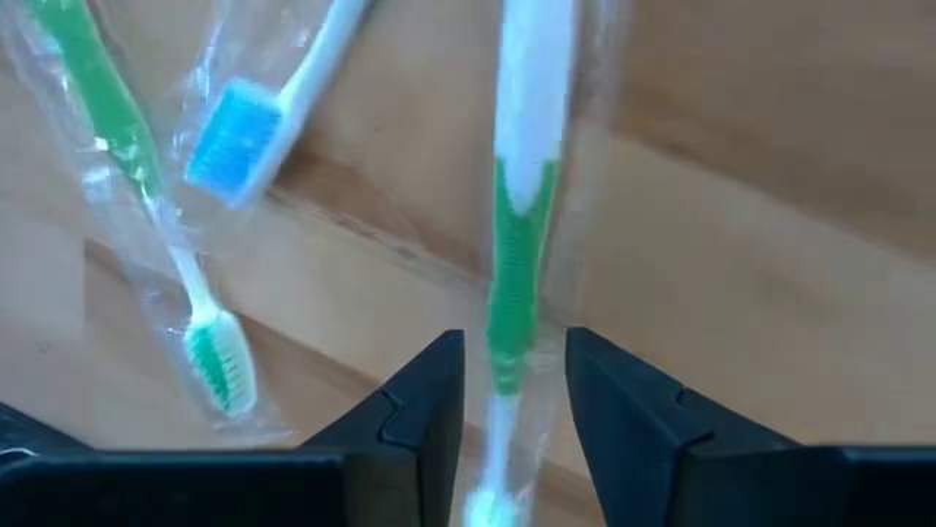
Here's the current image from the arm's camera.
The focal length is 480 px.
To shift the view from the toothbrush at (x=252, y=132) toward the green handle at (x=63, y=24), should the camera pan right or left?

left

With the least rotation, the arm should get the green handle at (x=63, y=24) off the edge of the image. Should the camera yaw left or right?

right

